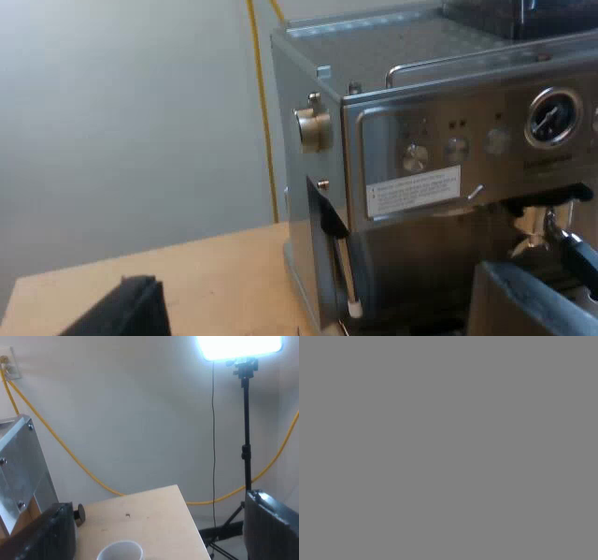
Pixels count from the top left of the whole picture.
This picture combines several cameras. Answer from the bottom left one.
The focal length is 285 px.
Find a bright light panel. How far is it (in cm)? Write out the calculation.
Location: (238, 346)
Opposite edges: (199, 348), (280, 348)
Size in the image = 280 - 199 = 81 px
Actual size ≈ 24.3 cm
Distance from the camera = focal length × actual size / size in the image = 285 × 24.3 / 81 = 85.5 cm
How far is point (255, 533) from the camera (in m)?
0.098
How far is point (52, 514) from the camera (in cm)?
9.3
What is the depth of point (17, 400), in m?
1.152
